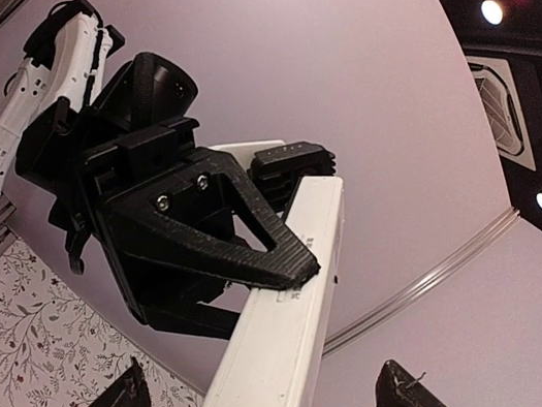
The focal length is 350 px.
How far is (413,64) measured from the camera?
603 millimetres

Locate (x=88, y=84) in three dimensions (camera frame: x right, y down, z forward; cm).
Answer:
(-17.8, -11.7, 30.0)

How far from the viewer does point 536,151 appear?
2.185 meters

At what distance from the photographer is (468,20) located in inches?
85.48

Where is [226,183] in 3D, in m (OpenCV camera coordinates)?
(-0.019, -0.009, 0.149)

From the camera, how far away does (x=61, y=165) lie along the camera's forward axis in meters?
0.224

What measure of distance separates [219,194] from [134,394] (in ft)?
0.306

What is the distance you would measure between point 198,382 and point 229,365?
2.915 ft

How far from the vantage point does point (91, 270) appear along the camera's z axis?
0.655 metres

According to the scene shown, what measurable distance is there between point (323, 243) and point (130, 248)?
0.241 ft

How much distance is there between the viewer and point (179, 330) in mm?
148

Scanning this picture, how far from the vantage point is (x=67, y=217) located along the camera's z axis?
0.717 ft

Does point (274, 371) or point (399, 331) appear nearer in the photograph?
point (274, 371)

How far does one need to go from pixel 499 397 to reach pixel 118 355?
0.759 meters

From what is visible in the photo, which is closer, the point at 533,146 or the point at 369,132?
the point at 369,132

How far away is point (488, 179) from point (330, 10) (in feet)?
1.772

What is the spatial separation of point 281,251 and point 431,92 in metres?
0.649

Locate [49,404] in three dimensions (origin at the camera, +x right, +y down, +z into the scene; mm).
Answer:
(-338, 311, 405)

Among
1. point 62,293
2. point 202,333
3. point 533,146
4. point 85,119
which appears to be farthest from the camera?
point 533,146

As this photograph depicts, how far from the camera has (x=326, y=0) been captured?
534 mm

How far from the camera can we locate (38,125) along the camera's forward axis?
0.790 feet

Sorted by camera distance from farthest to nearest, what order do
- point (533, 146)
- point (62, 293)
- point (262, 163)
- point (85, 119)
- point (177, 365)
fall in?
point (533, 146)
point (177, 365)
point (62, 293)
point (85, 119)
point (262, 163)

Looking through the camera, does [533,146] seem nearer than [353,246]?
No
